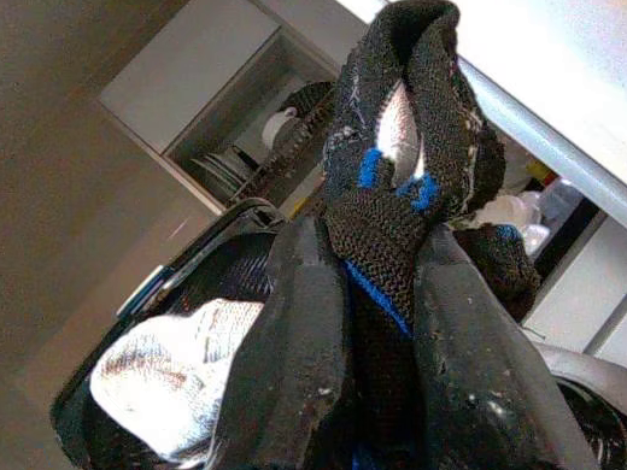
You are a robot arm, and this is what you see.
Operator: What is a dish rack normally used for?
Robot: Drying and holding dishes
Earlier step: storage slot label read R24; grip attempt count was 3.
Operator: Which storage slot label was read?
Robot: R24
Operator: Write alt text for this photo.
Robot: A tilted view of a black gripper pinching a dark knitted item in a kitchen-like room.
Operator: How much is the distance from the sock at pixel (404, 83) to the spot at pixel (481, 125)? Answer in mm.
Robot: Roughly 19 mm.
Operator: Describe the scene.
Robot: A black gripper holds up a dark knitted item with blue trim, which looks like a sock. A white fabric item lies in a black container to the left. Behind them are a pale cabinet with dishes on an open shelf and a partly open drawer, all seen at a tilt.
